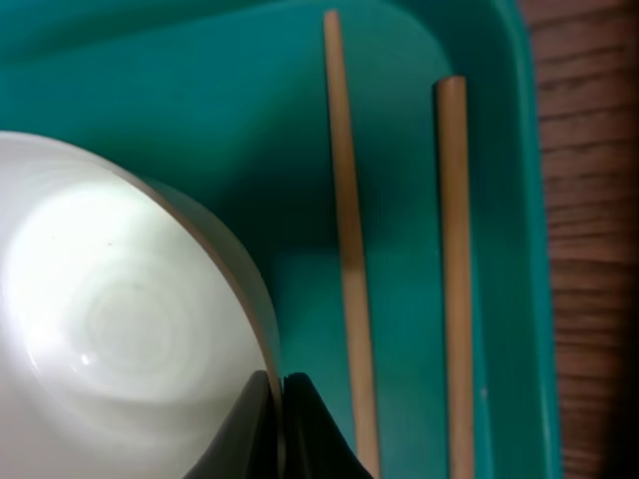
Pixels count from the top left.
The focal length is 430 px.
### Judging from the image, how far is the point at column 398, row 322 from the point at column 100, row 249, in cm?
9.6

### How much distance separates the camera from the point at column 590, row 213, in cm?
13.2

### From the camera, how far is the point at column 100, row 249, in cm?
12.7

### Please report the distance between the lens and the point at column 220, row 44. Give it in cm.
12.5

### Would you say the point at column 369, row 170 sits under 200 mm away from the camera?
yes

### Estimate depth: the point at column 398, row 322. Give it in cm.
14.0

